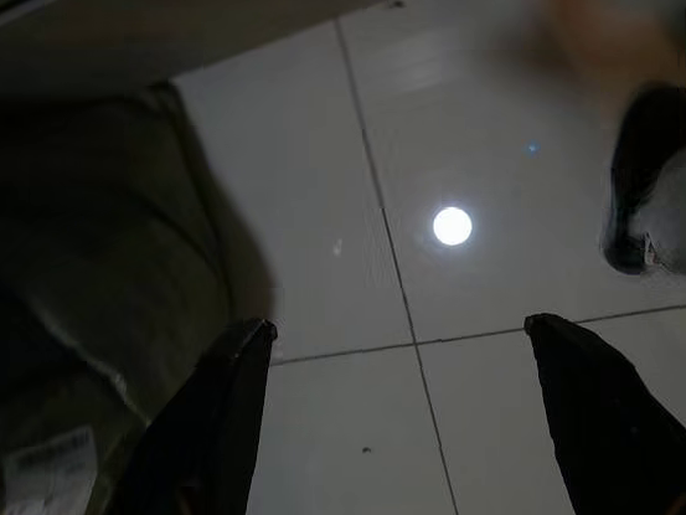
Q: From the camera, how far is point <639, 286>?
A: Roughly 561mm.
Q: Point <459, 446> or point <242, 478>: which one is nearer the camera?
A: Point <242, 478>.
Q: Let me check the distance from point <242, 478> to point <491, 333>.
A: Roughly 582mm.
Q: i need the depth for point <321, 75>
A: Roughly 586mm.
